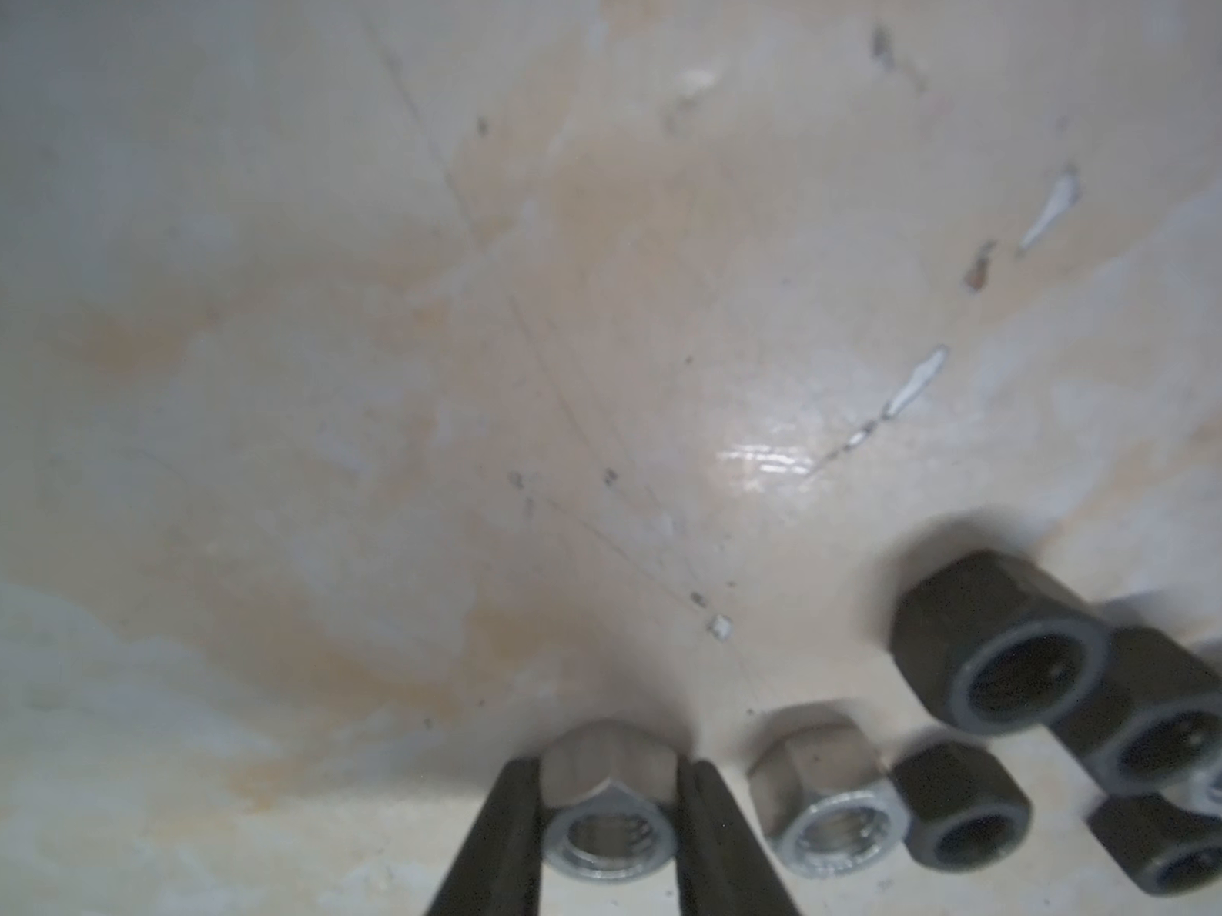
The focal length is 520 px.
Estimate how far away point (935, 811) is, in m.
0.094
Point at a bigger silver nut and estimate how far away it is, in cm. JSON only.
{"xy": [829, 805], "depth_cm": 8.6}
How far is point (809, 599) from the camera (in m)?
0.081
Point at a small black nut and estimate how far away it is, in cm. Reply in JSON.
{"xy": [1168, 847], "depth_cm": 10.3}
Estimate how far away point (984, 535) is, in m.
0.078
